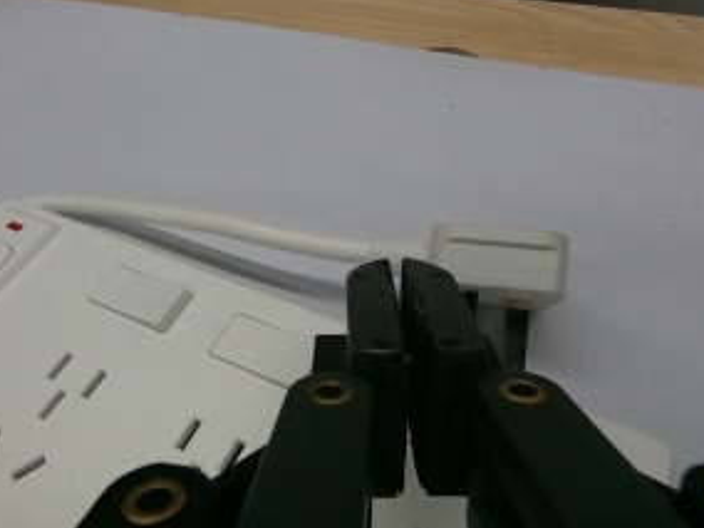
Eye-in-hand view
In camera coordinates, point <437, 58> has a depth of 25.3 centimeters.
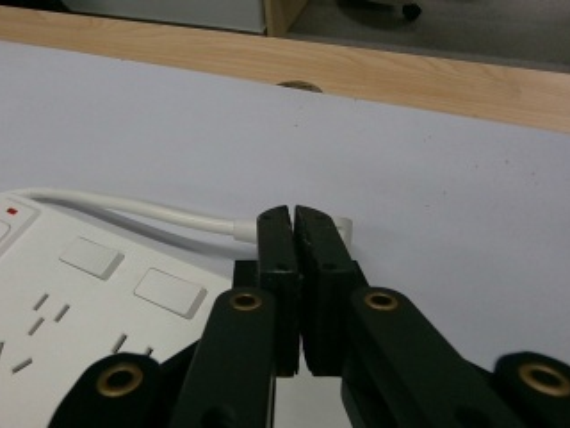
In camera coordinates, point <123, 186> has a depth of 23.0 centimeters.
